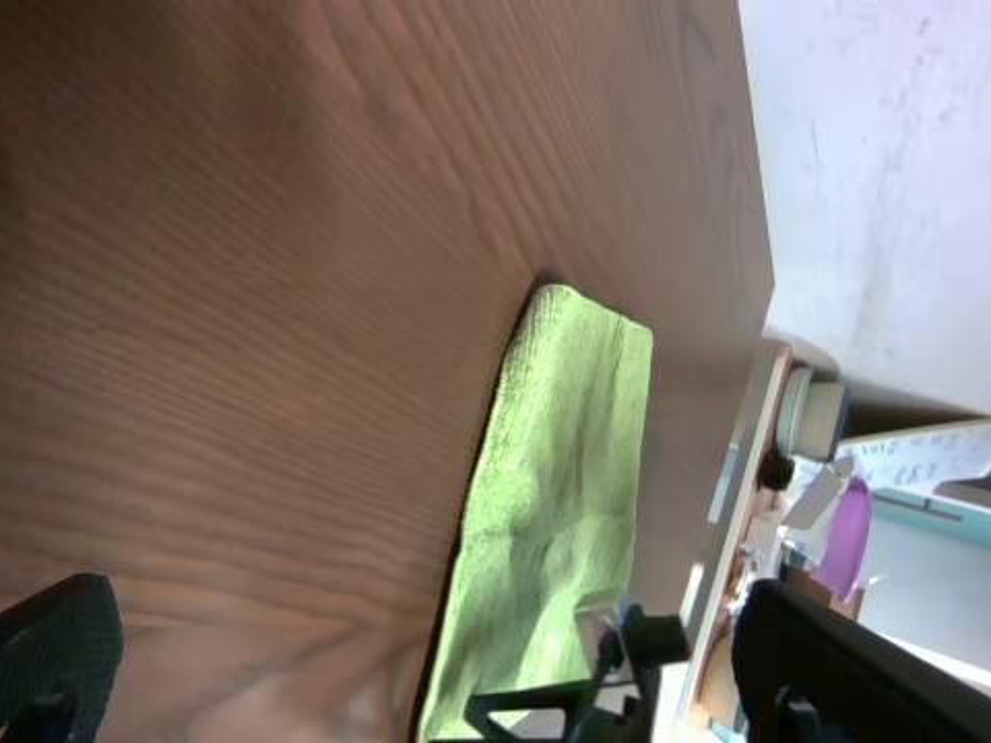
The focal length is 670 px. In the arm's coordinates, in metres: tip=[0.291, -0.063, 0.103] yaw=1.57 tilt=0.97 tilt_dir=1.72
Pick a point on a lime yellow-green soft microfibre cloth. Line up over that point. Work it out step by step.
Lime yellow-green soft microfibre cloth: pixel (546, 556)
Spot straight below the gripper: (15, 422)
Offset right in the picture: about 0.303 m
Offset up in the picture: about -0.199 m
Picture right, in the arm's axes = (cos(yaw), sin(yaw)) = (cos(1.57), sin(1.57)) = (0.001, 1.000)
Picture up, in the arm's axes = (-sin(yaw), cos(yaw)) = (-1.000, 0.001)
Move = offset right * picture right + offset up * picture up = 0.303 * (0.001, 1.000) + (-0.199) * (-1.000, 0.001) = (0.199, 0.303) m
Goal = tip + move = (0.291, -0.063) + (0.199, 0.303) = (0.490, 0.240) m
Length of the move = sqrt(0.199^2 + 0.303^2) = 0.363 m
Already lined up (within 0.02 m)? 0.363 >= 0.02, so no
